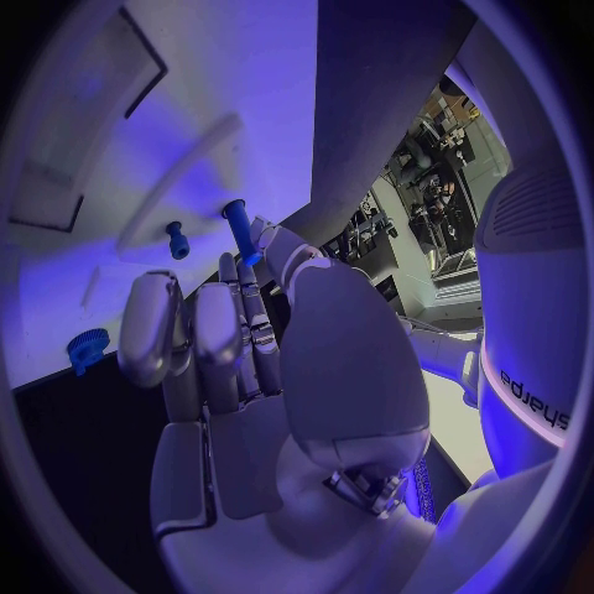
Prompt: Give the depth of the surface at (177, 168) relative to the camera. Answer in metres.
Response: approximately 0.067 metres

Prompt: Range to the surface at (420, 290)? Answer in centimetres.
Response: approximately 307.0 centimetres

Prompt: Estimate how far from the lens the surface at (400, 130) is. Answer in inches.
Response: approximately 6.0 inches

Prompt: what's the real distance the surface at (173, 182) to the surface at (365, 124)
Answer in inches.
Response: approximately 6.8 inches

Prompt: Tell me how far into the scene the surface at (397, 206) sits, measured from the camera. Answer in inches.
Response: approximately 106.2 inches

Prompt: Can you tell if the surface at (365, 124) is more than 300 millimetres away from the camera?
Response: nope

